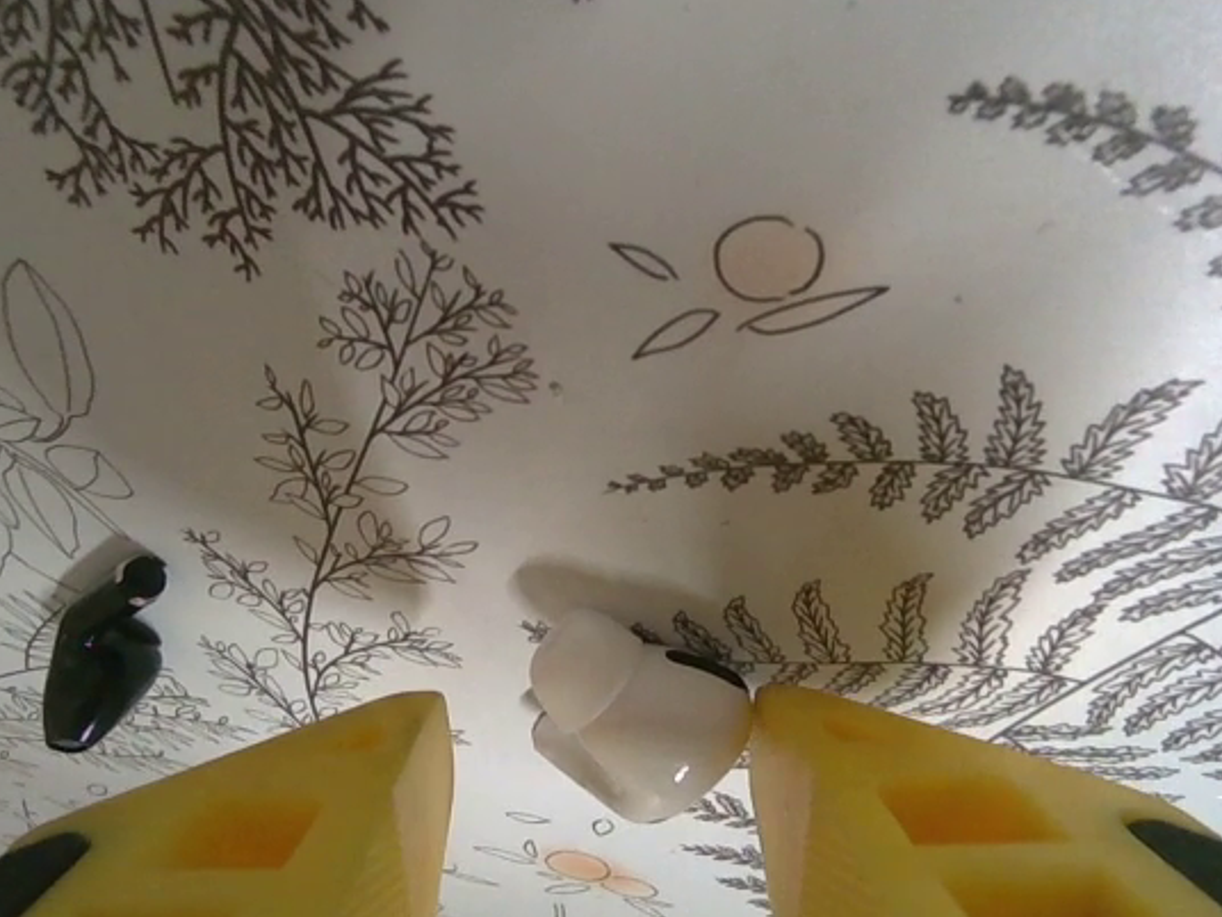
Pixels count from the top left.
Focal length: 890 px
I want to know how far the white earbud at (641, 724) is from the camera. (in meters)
approx. 0.085 m
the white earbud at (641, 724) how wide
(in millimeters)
approx. 22 mm
